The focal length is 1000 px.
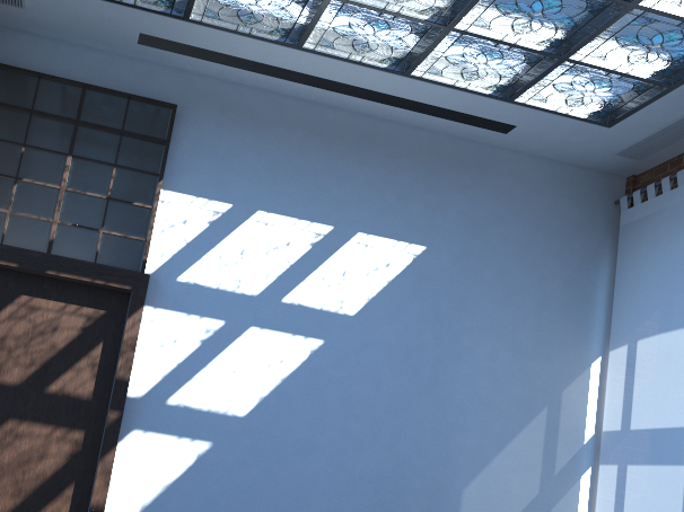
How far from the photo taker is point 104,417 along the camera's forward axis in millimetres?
6746

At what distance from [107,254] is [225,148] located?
3.87 ft

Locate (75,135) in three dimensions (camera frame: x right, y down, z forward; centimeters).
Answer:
(-187, -84, 694)

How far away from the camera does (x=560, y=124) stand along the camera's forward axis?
7.35m

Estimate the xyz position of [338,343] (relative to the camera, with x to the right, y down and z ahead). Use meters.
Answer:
(-0.03, 0.64, 7.26)

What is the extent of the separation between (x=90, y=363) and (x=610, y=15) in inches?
157

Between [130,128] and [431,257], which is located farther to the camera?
[431,257]

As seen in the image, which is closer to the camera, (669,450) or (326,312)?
(669,450)

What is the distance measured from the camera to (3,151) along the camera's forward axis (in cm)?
680

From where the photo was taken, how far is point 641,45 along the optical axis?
6.09 meters

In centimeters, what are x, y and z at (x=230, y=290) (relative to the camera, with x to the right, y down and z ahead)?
(-80, 25, 711)

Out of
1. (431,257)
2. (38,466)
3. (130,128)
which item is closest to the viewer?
(38,466)

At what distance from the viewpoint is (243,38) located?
6687 mm

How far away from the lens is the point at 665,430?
6831 millimetres

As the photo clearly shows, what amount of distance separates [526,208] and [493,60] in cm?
169

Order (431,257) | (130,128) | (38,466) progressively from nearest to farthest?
1. (38,466)
2. (130,128)
3. (431,257)

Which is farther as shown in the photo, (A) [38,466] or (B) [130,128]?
(B) [130,128]

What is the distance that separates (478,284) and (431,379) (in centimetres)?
83

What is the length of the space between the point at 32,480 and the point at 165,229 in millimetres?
1943

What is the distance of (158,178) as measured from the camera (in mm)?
7074

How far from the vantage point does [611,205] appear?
8.12 meters

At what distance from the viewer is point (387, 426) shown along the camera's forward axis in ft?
23.8

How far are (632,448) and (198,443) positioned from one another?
3057 mm
